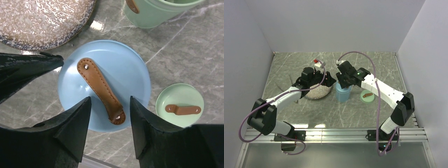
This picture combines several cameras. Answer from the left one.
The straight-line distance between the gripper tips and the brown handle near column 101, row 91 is 0.017m.
